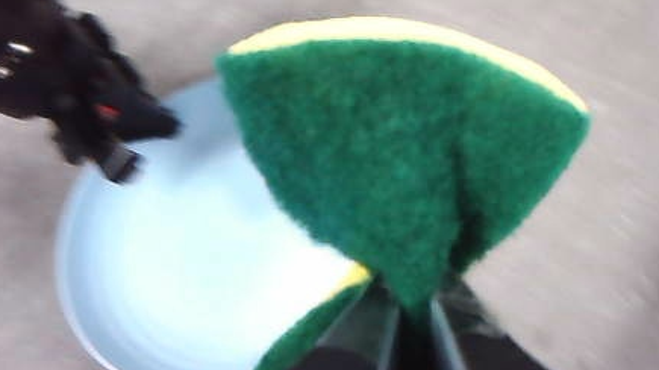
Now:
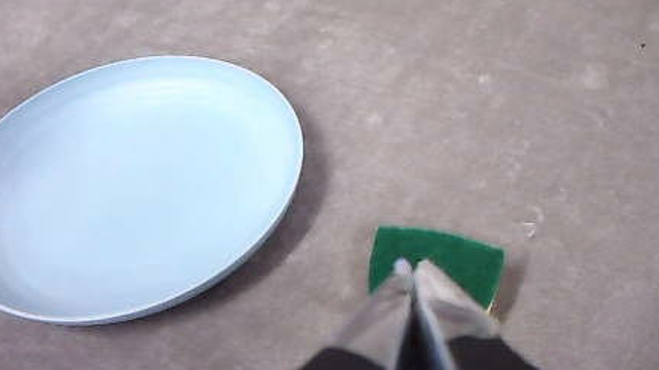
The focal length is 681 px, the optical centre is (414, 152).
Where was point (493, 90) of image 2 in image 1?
[608, 123]
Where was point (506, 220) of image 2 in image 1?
[615, 294]
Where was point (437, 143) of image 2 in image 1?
hidden
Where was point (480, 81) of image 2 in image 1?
[596, 109]
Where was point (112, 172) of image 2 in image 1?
[217, 207]
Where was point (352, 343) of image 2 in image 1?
on the gripper
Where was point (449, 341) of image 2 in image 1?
on the gripper
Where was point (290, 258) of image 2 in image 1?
hidden
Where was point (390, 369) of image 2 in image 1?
on the gripper
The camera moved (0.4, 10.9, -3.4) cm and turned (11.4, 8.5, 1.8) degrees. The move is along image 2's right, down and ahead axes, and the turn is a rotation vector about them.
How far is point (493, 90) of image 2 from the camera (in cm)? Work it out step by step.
Match in image 1: (608, 123)
Lens distortion: small
With the camera's turn undone = (608, 123) rotated by (-11.4, -8.5, -1.8) degrees = (505, 254)
Shift in y = 254 - 90 = 164 px
Pixels from centre = 254 - 152 = 102 px
Depth = (focal length · move down - pixels from centre · move ahead) / shift = (681 · 10.9 - 102 · (-3.4)) / 164 = (7422.9 - (-346.8)) / 164 = 7769.7 / 164 = 47.4 cm
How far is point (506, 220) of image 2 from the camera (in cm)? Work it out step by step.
Match in image 1: (615, 294)
Lens distortion: small
With the camera's turn undone = (615, 294) rotated by (-11.4, -8.5, -1.8) degrees = (524, 431)
Shift in y = 431 - 220 = 211 px
Pixels from centre = 431 - 152 = 279 px
Depth = (focal length · move down - pixels from centre · move ahead) / shift = (681 · 10.9 - 279 · (-3.4)) / 211 = (7422.9 - (-948.6)) / 211 = 8371.5 / 211 = 39.7 cm
